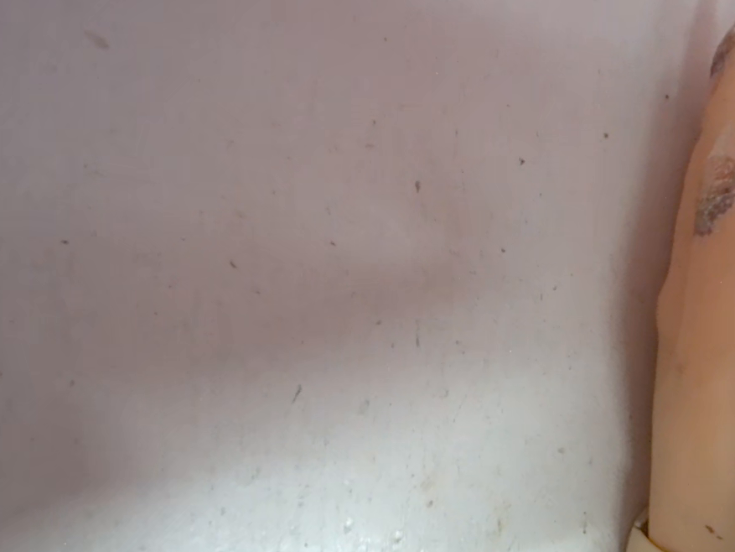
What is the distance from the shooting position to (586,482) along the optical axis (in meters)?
0.18

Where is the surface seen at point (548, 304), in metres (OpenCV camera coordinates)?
(0.057, 0.008, 0.167)

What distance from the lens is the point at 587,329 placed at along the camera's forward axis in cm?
17.3

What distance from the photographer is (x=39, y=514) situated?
0.12m

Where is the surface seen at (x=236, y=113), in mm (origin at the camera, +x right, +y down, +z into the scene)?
(-26, -32, 133)

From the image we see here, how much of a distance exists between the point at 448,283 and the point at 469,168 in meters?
0.03

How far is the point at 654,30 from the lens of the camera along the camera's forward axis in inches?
7.17

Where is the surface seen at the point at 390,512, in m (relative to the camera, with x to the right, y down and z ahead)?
(0.007, 0.060, 0.149)

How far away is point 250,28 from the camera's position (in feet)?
0.44

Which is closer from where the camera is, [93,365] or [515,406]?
[93,365]

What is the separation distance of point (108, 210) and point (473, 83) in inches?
3.62

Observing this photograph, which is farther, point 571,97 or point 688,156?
point 688,156

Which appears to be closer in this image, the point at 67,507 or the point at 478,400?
the point at 67,507

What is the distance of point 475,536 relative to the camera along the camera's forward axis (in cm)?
16.0

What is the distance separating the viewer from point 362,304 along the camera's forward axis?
0.14 metres

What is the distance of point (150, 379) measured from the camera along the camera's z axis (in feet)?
0.42

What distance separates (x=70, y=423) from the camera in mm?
123

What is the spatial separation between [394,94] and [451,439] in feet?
0.29

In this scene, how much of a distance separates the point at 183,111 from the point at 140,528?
0.270ft

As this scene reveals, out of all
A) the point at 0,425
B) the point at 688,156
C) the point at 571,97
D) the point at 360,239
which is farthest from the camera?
the point at 688,156

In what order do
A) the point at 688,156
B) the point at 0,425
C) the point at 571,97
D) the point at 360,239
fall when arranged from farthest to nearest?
the point at 688,156
the point at 571,97
the point at 360,239
the point at 0,425

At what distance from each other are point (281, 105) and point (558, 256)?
0.09 metres

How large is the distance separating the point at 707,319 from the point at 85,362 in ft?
0.54
